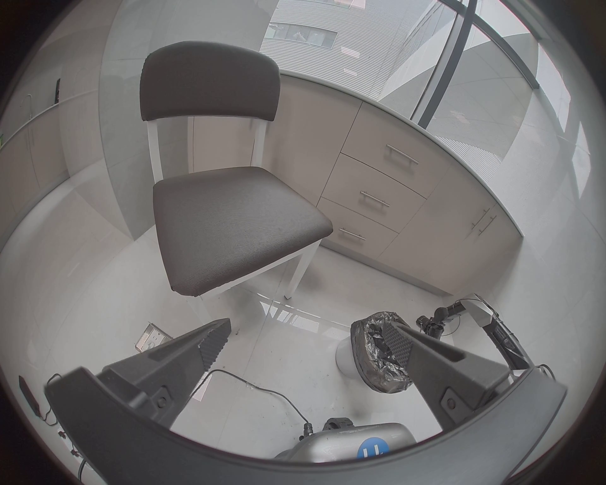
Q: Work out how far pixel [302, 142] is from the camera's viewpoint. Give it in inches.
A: 24.6 in
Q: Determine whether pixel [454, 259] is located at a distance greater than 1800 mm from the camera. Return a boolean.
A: false
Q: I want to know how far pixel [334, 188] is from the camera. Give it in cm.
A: 72.3 cm
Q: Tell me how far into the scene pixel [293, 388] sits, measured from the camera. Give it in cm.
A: 45.9 cm
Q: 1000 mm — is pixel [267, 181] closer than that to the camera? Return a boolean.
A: true
